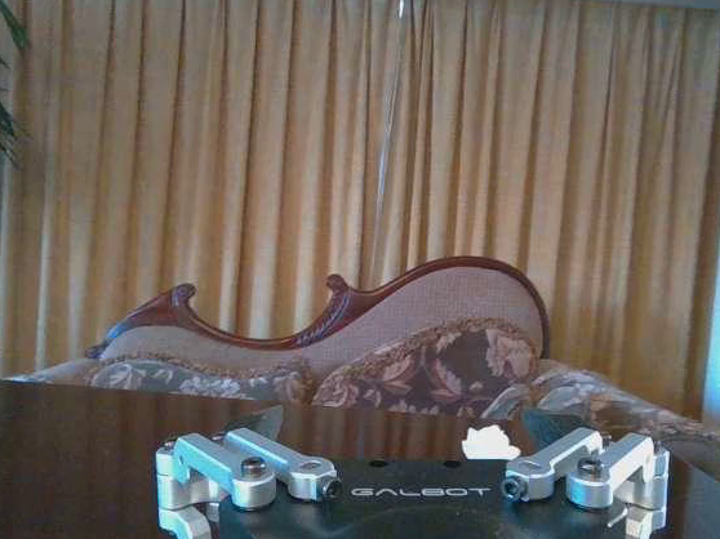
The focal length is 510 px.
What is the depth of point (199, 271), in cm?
237.2
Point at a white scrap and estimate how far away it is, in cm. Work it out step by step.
Pixel: (490, 439)
Edge pixels: (462, 442), (510, 442)
Size in the image = 510 - 462 = 48 px
Physical size ≈ 4.7 cm
Distance = focal length * physical size / size in the image = 510 * 4.7 / 48 = 49.9 cm
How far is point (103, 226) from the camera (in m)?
2.365
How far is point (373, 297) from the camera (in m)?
1.897
